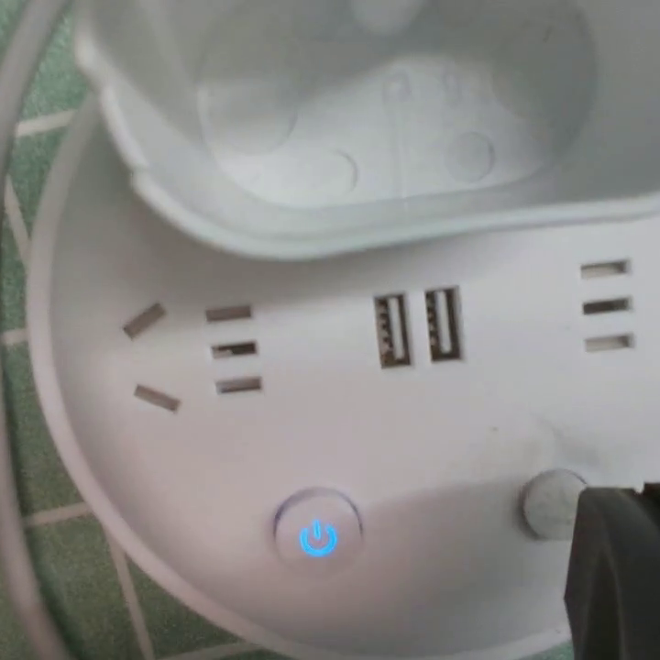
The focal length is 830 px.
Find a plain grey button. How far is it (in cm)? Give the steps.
Position in the image: (547, 501)
Edges: (539, 538), (560, 469)
Size in pixels = √((560 - 539)² + (538 - 469)²) = 72 px
Actual size ≈ 1.3 cm
Depth = focal length × actual size / size in pixels = 830 × 1.3 / 72 = 15.0 cm
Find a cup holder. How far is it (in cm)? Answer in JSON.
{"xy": [377, 118], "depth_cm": 13.8}
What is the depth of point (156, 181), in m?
0.084
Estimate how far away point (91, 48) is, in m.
0.079
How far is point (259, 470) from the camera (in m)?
0.146
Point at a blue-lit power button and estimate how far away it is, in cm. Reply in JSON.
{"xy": [316, 536], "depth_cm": 14.6}
